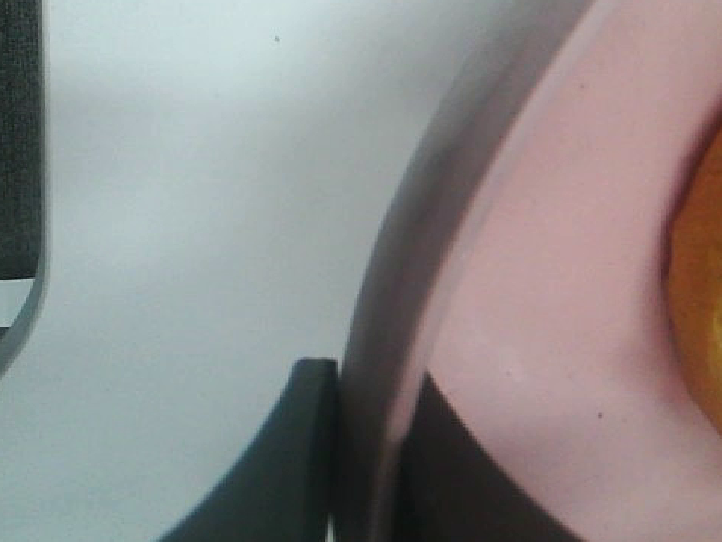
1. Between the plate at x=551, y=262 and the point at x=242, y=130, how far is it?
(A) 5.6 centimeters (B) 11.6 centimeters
(B) 11.6 centimeters
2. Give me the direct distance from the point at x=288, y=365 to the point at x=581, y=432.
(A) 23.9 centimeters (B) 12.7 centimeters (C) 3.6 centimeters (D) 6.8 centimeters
(B) 12.7 centimeters
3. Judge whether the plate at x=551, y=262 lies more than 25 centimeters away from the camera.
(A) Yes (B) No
(B) No
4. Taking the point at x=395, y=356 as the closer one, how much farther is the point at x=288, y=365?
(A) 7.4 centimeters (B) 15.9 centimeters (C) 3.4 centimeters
(B) 15.9 centimeters
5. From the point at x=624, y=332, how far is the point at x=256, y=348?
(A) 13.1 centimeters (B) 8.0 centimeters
(A) 13.1 centimeters
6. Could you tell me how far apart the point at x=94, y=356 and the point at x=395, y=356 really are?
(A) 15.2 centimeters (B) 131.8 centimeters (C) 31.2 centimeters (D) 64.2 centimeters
(A) 15.2 centimeters
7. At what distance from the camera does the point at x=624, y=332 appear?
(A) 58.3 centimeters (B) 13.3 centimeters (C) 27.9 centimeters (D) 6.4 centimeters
(B) 13.3 centimeters
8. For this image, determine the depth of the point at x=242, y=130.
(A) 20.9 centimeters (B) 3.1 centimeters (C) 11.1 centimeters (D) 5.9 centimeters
(A) 20.9 centimeters
